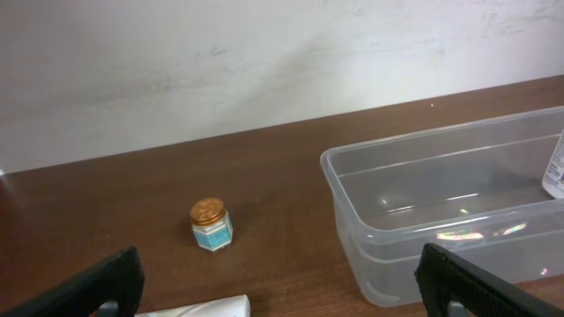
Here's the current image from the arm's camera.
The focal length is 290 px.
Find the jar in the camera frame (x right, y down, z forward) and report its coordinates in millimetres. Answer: (-77, 76, 315)
